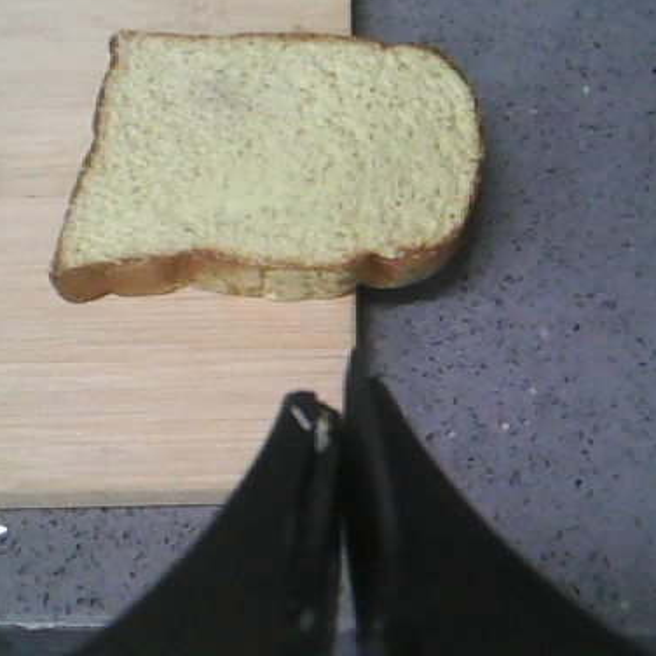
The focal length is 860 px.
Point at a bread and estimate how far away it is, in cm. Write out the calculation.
Pixel: (276, 166)
Edge pixels: (82, 166), (478, 173)
Size in the image = √((478 − 82)² + (173 − 166)²) = 396 px
True size ≈ 13.9 cm
Depth = focal length × true size / size in the image = 860 × 13.9 / 396 = 30.2 cm
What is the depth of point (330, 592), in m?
0.088
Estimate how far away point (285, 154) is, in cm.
30.3
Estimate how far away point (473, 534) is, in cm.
7.7
